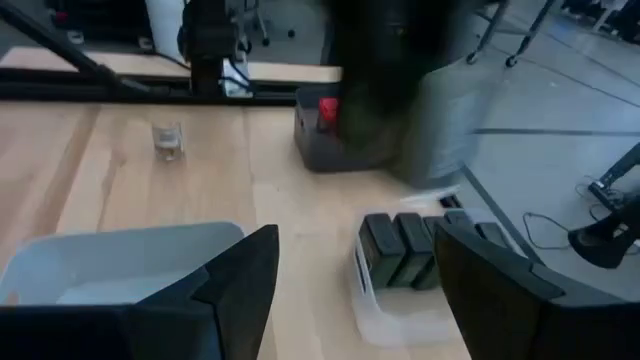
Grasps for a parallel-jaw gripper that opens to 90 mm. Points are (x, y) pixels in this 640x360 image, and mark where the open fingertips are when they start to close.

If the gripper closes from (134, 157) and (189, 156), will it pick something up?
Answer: No

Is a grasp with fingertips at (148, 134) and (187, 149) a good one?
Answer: Yes

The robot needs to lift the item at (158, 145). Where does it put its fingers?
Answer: [[142, 139], [193, 143]]

